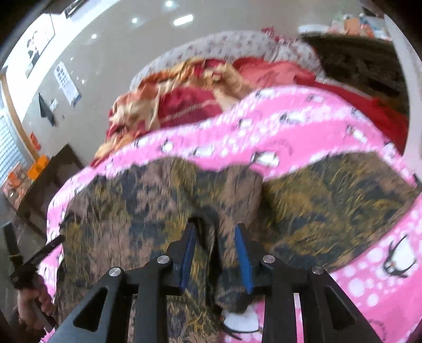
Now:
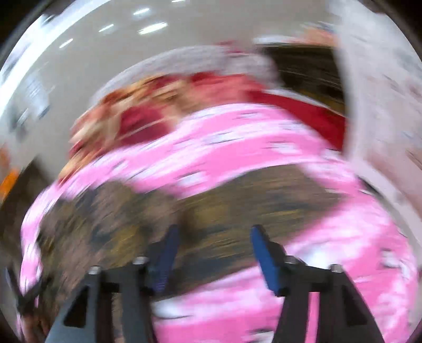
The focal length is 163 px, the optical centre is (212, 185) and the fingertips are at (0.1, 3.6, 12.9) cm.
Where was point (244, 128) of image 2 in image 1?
[308, 111]
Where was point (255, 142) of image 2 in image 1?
[323, 125]
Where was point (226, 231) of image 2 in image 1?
[319, 221]
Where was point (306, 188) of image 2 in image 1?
[389, 177]
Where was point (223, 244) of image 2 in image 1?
[318, 237]
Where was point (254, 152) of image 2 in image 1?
[325, 136]
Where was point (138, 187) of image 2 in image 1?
[205, 164]
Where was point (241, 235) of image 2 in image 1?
[337, 227]
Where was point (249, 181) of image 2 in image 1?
[333, 165]
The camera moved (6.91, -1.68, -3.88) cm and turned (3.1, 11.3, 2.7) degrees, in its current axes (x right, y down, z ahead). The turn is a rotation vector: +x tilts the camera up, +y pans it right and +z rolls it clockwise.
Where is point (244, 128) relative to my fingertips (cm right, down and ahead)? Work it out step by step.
Same point in image 1: (308, 111)
Lens distortion: too large to triangulate
Depth by eye ≈ 33.3 cm
Right of the camera ≈ 7.0 cm
Down from the camera ≈ -12.3 cm
Offset = (right, down, depth) - fingertips = (7.0, -12.3, 33.3) - (0.1, 3.6, 12.9) = (6.9, -15.9, 20.4) cm
Between the fingers? no
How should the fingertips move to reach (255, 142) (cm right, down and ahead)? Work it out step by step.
Same point in image 1: (323, 125)
Lens distortion: too large to triangulate
Depth by eye ≈ 29.4 cm
Right of the camera ≈ 8.2 cm
Down from the camera ≈ -8.3 cm
Offset = (right, down, depth) - fingertips = (8.2, -8.3, 29.4) - (0.1, 3.6, 12.9) = (8.1, -11.9, 16.5) cm
Between the fingers? no
